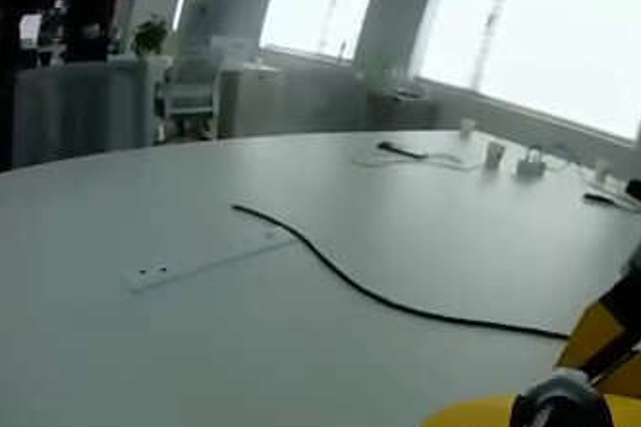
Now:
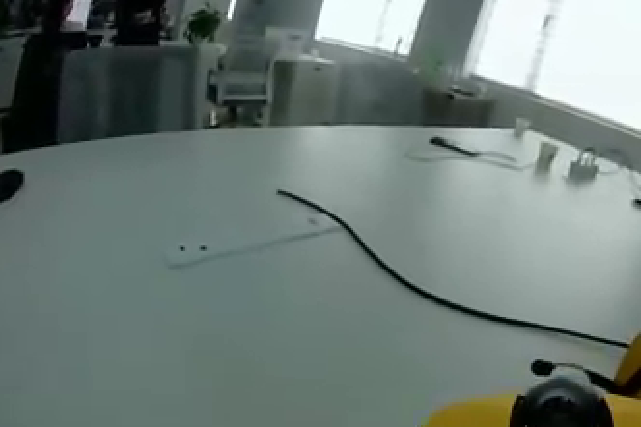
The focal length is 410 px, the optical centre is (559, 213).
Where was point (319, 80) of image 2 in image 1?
[264, 88]
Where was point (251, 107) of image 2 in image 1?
[199, 120]
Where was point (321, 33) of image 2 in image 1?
[266, 41]
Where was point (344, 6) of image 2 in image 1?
[288, 12]
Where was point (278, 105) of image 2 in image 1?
[225, 116]
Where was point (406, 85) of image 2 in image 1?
[351, 91]
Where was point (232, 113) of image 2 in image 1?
[180, 126]
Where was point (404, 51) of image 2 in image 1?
[348, 55]
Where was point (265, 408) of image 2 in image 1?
out of view
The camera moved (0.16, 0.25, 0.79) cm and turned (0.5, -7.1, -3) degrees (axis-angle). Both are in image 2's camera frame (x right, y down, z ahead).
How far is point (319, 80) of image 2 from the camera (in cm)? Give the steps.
In image 1: (264, 88)
Lens distortion: too large to triangulate
Estimated depth ~ 306.2 cm
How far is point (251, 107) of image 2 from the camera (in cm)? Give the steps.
In image 1: (199, 120)
Lens distortion: too large to triangulate
Estimated depth ~ 269.5 cm
